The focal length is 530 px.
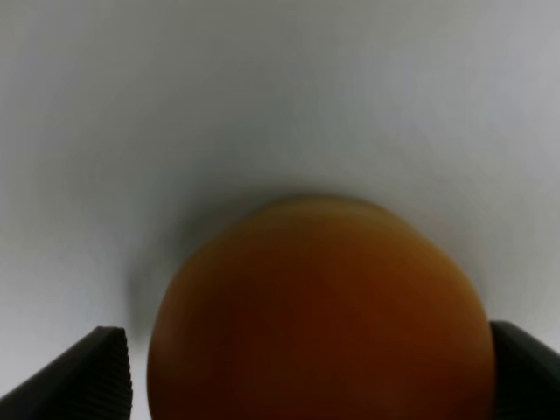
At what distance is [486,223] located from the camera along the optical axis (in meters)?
0.133

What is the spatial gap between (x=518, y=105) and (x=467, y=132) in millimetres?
12

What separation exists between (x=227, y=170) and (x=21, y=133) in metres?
0.049

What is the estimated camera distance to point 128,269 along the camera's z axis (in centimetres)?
14.2

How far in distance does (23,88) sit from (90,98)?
15mm

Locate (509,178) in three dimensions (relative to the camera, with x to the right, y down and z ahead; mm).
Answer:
(56, -7, 129)

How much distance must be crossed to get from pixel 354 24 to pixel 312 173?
3.5cm

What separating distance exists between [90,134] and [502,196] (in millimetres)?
100

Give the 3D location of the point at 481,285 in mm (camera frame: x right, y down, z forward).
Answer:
(53, 20, 139)

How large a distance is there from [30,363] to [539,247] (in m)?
0.144

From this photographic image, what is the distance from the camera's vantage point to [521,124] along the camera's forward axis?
4.88 inches

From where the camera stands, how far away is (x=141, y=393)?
0.522 feet

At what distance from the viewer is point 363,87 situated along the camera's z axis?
4.86 inches

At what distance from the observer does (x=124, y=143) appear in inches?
5.06

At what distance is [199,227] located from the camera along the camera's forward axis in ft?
0.445

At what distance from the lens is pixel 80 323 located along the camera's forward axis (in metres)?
0.150

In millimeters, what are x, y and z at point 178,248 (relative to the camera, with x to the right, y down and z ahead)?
(-26, 10, 138)

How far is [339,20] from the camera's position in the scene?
0.386 ft
